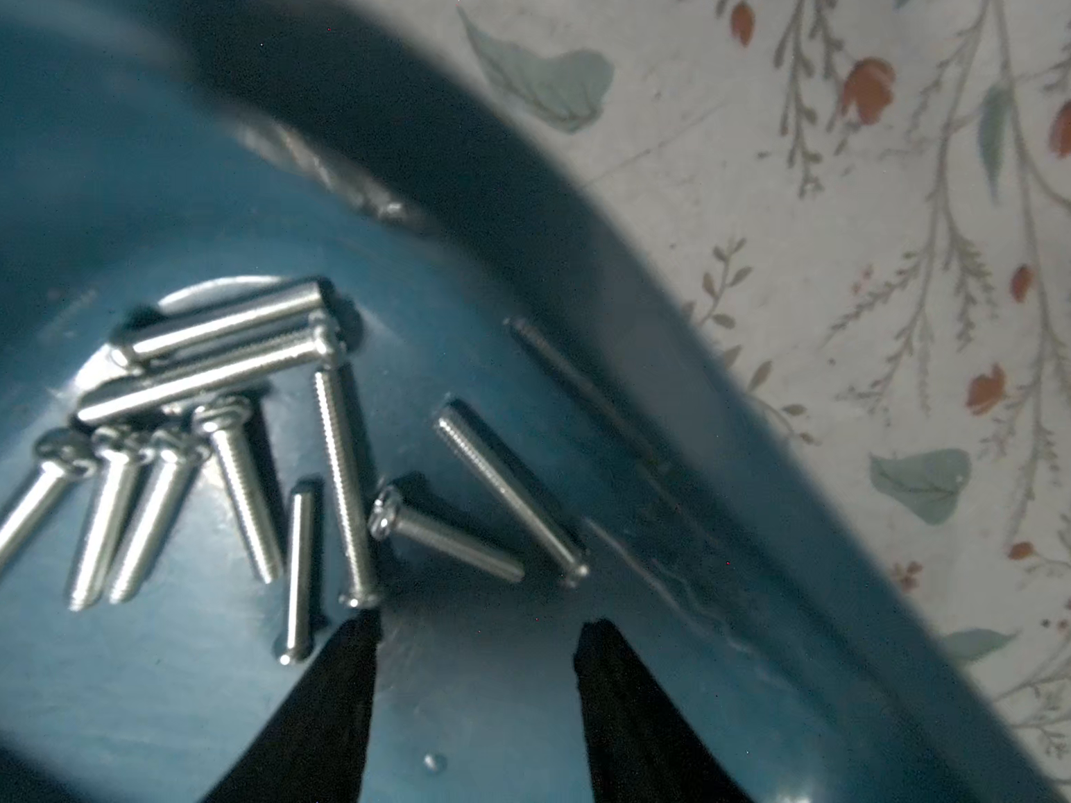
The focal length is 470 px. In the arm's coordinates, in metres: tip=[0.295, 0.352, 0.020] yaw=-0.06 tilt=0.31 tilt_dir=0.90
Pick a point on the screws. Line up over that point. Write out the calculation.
Screws: pixel (240, 460)
Where the gripper would land: (482, 618)
Offset right in the image ≈ -0.044 m
Offset up in the image ≈ 0.039 m
Image right, in the arm's axes = (cos(yaw), sin(yaw)) = (cos(-0.06), sin(-0.06)) = (0.998, -0.060)
Image up, in the arm's axes = (-sin(yaw), cos(yaw)) = (0.060, 0.998)
Move = offset right × image right + offset up × image up = -0.044 × (0.998, -0.060) + 0.039 × (0.060, 0.998) = (-0.042, 0.042) m
Target = tip + move = (0.295, 0.352) + (-0.042, 0.042) = (0.253, 0.394) m
Distance to move = √((-0.042)² + 0.042²) = 0.059 m
Already lined up (within 0.02 m)? 0.059 ≥ 0.02, so no
